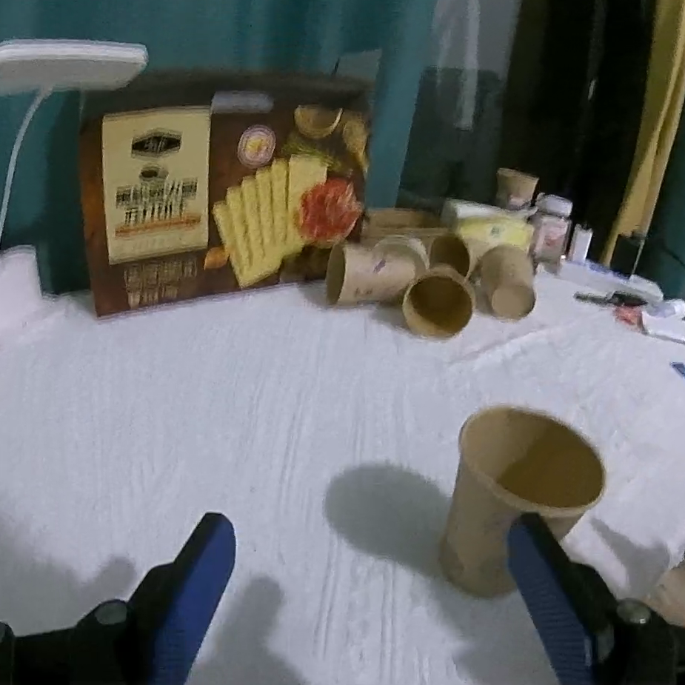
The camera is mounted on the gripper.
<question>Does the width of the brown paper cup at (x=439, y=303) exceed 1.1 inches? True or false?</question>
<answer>true</answer>
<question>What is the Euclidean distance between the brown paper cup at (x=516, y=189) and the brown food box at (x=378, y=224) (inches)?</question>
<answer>10.4</answer>
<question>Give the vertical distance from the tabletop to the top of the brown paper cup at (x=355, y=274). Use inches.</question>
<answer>2.4</answer>
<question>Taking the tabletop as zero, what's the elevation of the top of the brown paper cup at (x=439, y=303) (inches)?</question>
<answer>2.3</answer>
